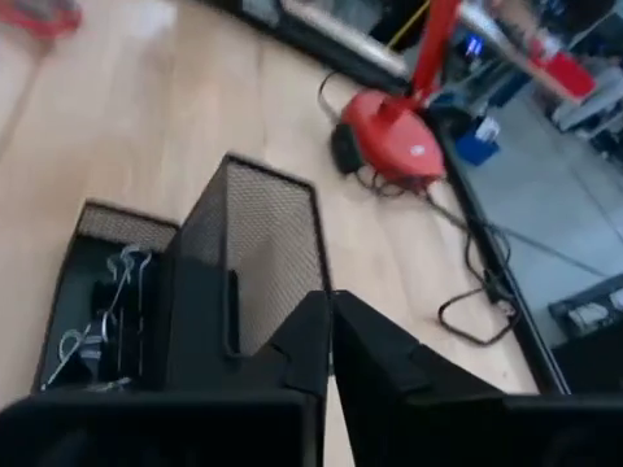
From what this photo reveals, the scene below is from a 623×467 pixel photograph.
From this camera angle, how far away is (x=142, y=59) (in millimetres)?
356

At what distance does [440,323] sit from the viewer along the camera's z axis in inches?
15.76

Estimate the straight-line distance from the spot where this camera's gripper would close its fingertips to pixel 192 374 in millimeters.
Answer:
82

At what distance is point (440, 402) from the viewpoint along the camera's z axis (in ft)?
0.153

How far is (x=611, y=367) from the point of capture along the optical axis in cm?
163.5

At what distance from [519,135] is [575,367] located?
8.194ft

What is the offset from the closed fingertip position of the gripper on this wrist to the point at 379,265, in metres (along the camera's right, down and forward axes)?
(0.059, 0.010, 0.285)

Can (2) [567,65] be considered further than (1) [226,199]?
Yes

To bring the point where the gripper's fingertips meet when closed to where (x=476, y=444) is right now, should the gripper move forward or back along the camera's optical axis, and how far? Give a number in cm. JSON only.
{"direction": "back", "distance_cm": 7.1}

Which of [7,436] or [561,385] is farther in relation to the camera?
[561,385]

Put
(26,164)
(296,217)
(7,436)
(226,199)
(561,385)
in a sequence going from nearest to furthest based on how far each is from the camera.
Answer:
(7,436), (226,199), (296,217), (26,164), (561,385)

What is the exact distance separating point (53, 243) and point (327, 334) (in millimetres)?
207

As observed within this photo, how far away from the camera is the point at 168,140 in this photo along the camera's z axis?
322 millimetres

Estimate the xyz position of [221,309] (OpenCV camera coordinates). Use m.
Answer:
(-0.036, 0.030, 0.164)

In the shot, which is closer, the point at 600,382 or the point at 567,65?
the point at 600,382

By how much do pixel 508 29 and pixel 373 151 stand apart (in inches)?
91.62

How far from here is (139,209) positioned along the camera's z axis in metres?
0.271

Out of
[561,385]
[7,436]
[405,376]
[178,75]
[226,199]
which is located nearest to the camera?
[7,436]

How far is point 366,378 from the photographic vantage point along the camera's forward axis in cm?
7.1

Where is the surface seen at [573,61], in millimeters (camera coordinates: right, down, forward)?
(1370, -904, 2289)

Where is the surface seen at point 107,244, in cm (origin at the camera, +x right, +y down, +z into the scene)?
(-12.0, 0.6, 23.9)

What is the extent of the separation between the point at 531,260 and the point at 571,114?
6.752ft

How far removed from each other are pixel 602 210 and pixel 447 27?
4.120 metres

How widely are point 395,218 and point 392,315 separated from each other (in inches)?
5.04

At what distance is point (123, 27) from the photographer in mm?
366

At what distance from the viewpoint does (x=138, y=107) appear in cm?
32.3

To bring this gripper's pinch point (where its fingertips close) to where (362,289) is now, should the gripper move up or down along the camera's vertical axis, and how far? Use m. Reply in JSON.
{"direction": "down", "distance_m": 0.029}
